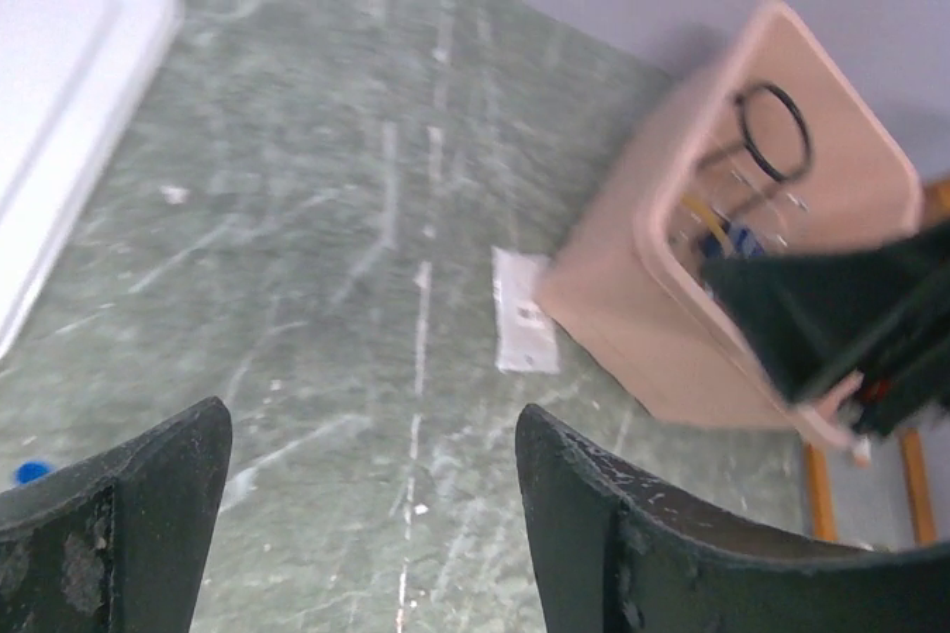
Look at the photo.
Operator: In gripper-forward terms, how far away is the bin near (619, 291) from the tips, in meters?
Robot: 0.198
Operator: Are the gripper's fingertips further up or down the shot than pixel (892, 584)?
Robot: up
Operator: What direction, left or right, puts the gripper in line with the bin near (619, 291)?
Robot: right
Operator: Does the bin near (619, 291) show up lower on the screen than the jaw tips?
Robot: no
